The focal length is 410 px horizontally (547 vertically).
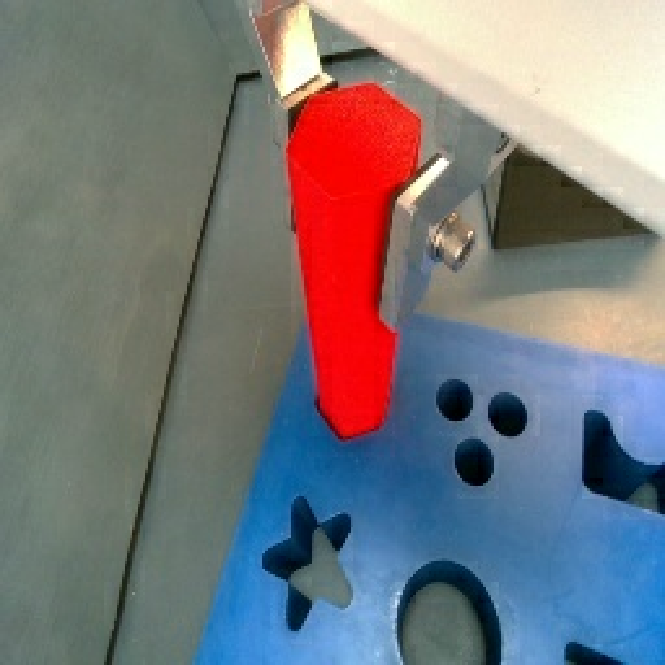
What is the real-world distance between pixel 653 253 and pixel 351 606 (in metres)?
0.277

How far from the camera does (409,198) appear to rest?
4.22 inches

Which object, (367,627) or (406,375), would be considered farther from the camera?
(406,375)

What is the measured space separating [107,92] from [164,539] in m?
0.286

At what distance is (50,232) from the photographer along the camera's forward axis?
28.7 cm

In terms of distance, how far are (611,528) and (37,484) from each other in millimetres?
303

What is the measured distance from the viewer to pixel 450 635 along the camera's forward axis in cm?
20.1

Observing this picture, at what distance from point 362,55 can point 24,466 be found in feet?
1.391

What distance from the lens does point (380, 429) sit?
0.689 ft

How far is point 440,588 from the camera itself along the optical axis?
20.6 cm

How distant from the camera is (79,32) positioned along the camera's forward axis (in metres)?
0.350

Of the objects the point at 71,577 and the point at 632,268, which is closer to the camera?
the point at 71,577

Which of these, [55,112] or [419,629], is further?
[55,112]

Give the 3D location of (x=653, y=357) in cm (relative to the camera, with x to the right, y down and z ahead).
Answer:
(20.8, 1.0, 25.4)

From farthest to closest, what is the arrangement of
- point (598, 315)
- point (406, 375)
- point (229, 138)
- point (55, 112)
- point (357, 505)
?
point (229, 138) → point (55, 112) → point (598, 315) → point (406, 375) → point (357, 505)

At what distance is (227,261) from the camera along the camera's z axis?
14.21 inches

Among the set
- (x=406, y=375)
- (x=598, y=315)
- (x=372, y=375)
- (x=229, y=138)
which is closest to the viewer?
(x=372, y=375)

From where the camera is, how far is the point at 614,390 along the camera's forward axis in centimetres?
19.9

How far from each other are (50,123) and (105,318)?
0.411 feet

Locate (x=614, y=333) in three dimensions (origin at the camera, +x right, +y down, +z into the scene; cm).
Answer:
(19.1, -0.1, 26.5)

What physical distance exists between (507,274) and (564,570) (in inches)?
6.76

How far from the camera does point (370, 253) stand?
0.127 m

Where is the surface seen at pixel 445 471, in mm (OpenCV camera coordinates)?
(58, 49, 196)
